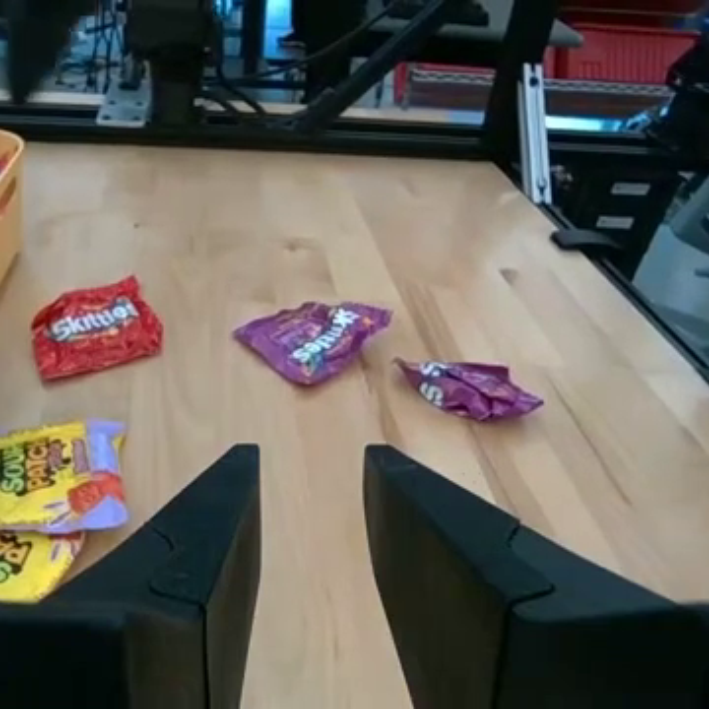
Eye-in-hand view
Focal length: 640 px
Tell me the width of the purple packet at (310, 337) in the real world. -> 0.087 metres
What is the distance between the camera and the purple packet at (310, 337)? -> 0.407 metres
